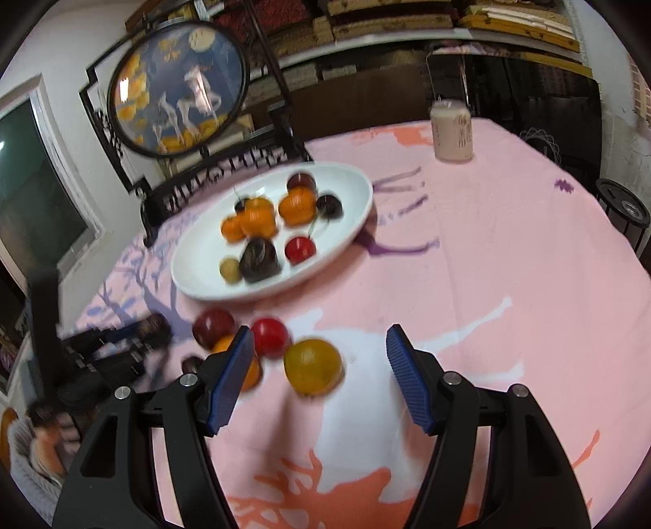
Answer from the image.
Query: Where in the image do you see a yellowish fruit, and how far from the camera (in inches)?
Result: (312, 366), 5.4 inches
